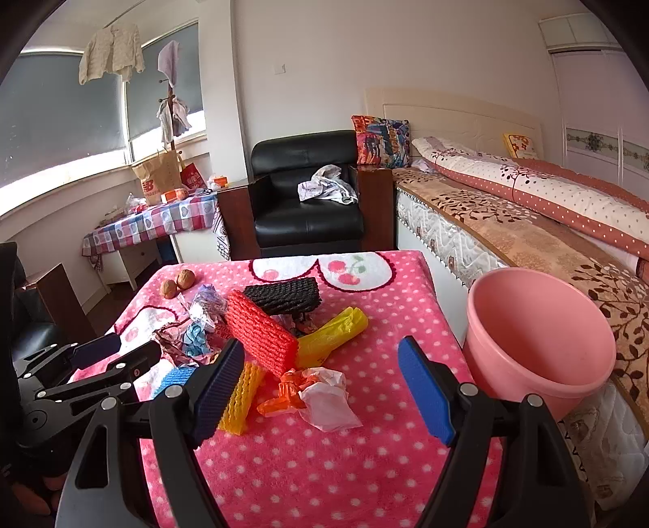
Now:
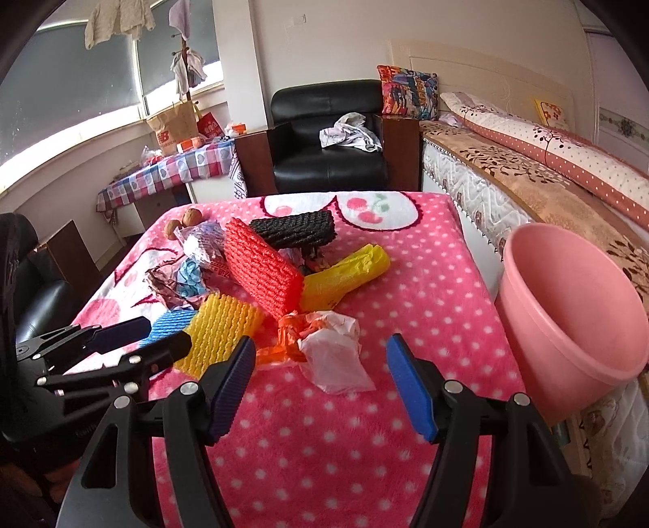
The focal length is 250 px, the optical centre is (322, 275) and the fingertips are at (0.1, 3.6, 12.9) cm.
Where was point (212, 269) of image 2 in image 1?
[215, 332]
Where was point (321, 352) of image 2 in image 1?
[318, 400]
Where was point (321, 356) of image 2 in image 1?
[318, 403]
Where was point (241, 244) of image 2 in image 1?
[243, 314]
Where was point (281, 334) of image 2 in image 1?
[284, 388]
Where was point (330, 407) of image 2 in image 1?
[327, 442]
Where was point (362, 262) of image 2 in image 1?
[344, 323]
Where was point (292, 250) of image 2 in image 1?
[284, 315]
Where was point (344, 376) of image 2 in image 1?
[337, 417]
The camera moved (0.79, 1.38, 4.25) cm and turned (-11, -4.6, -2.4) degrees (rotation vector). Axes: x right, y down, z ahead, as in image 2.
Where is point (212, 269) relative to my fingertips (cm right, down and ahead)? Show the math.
In image 1: (215, 332)
Lens distortion: too large to triangulate
Depth: about 21.7 cm
Right of the camera: about -10.3 cm
Down from the camera: about -0.6 cm
From the fingertips = (right, down, depth) - fingertips = (-10.3, -0.6, 21.7) - (0.1, 3.6, 12.9) = (-10.4, -4.2, 8.8) cm
If I closed now, would that point be between the fingertips? no
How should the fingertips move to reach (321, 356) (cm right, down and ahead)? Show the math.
In image 1: (318, 403)
Lens distortion: too large to triangulate
Depth: about 13.6 cm
Right of the camera: about 0.0 cm
Down from the camera: about 4.6 cm
From the fingertips = (right, down, depth) - fingertips = (0.0, 4.6, 13.6) - (0.1, 3.6, 12.9) = (-0.1, 1.0, 0.7) cm
If I closed now, would that point be between the fingertips? maybe
